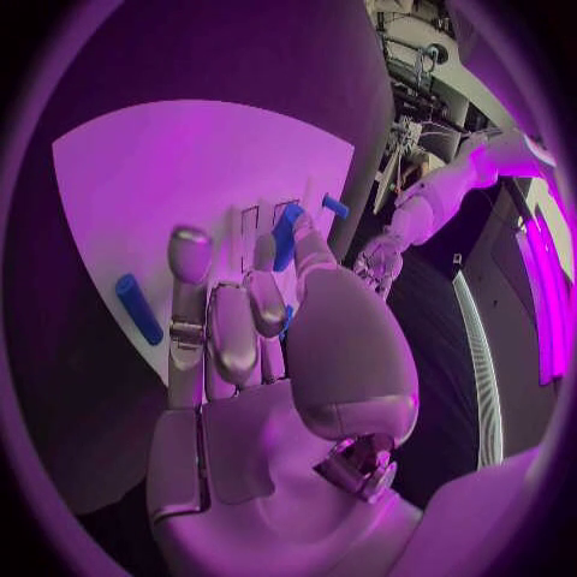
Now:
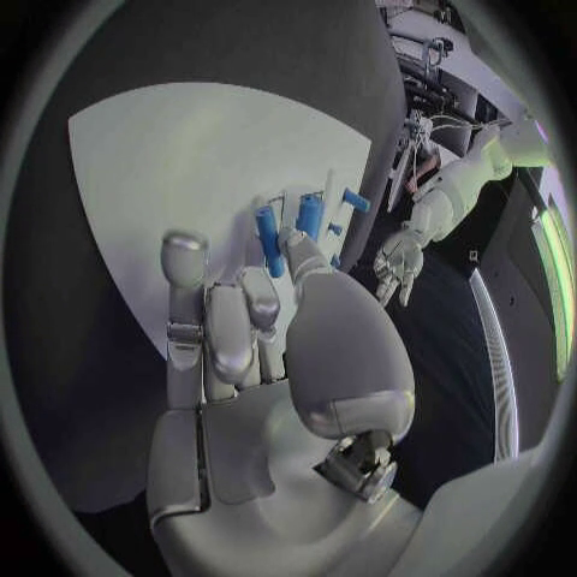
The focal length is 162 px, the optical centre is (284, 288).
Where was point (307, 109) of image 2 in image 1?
[286, 120]
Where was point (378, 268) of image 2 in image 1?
[357, 270]
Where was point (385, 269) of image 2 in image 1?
[364, 271]
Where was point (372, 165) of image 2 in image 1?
[355, 170]
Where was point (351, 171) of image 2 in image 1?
[332, 177]
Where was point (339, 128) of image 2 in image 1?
[320, 136]
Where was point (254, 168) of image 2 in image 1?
[230, 181]
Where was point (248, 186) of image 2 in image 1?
[224, 198]
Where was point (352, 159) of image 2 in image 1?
[333, 166]
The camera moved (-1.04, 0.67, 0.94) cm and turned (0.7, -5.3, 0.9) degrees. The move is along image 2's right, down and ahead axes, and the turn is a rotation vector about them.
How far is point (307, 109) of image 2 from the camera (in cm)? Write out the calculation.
In image 1: (286, 120)
Lens distortion: too large to triangulate
Depth ≈ 11.8 cm
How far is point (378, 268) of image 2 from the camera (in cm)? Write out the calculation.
In image 1: (357, 270)
Lens distortion: too large to triangulate
Depth ≈ 35.6 cm
